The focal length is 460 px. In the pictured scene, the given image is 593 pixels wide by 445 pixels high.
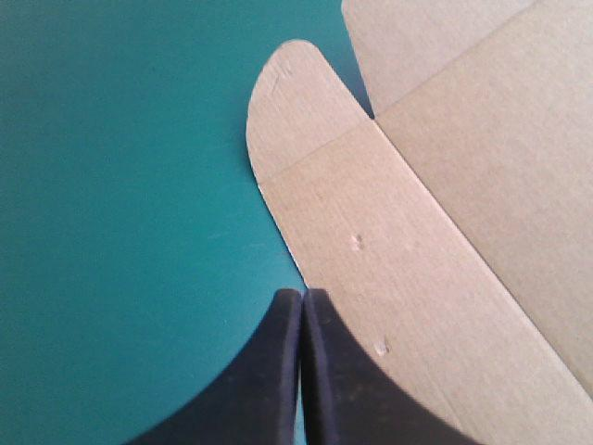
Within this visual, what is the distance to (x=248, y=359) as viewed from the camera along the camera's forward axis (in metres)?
0.084

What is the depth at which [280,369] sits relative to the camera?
0.265 feet

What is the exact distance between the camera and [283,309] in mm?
104

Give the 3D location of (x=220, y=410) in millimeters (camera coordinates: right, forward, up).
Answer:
(-11, 67, -31)

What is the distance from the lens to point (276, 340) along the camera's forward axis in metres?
0.091

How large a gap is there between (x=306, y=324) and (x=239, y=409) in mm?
33

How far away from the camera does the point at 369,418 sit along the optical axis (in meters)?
0.066

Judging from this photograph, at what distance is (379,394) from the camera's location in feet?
0.241

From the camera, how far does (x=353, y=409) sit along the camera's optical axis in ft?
0.225

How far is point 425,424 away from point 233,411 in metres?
0.027

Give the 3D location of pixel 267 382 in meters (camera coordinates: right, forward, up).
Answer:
(-0.005, 0.076, -0.030)

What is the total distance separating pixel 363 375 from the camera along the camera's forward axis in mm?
79

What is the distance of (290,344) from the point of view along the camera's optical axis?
3.56 inches

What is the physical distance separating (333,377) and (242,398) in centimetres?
1.6

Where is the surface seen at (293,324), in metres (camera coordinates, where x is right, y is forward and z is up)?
(0.000, 0.098, -0.026)

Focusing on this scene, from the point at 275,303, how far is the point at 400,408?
0.044 m
